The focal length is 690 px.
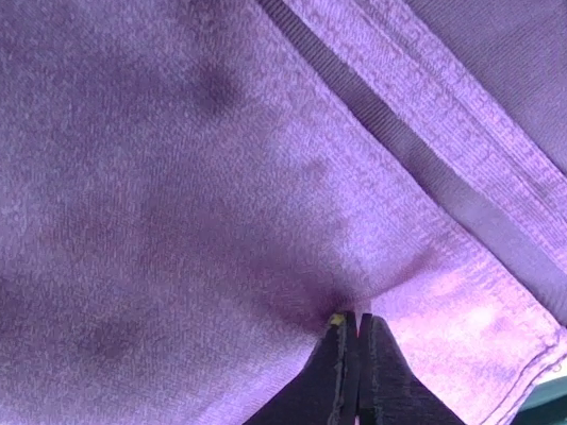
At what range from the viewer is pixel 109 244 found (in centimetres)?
11.3

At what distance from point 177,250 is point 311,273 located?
0.091 feet

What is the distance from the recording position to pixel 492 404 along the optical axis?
192 mm

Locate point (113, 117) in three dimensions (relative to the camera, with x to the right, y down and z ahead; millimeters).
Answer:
(-23, -13, 97)

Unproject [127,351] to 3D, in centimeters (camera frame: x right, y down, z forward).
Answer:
(-2.9, 2.6, 13.1)

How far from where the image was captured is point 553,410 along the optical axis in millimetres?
242

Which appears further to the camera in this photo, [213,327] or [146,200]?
[213,327]

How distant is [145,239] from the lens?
0.115 m

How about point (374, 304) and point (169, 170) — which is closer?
point (169, 170)

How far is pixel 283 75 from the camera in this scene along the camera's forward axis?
100 millimetres

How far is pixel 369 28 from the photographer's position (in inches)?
3.85

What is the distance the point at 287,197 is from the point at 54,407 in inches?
2.37

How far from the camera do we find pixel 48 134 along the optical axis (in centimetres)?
9.6

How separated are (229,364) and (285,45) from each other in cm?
7.2

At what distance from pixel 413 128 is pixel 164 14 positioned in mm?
45

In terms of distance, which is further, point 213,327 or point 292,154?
point 213,327

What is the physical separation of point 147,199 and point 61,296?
2.4cm

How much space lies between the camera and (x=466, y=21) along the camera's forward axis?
103mm

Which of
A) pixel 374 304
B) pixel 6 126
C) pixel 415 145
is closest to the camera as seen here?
pixel 6 126

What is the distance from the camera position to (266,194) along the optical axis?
0.377 feet

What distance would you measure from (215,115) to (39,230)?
0.031 metres

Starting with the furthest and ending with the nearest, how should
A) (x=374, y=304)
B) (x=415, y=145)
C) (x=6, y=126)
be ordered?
(x=374, y=304), (x=415, y=145), (x=6, y=126)

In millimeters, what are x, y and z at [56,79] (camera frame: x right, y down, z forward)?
(-28, -17, 91)
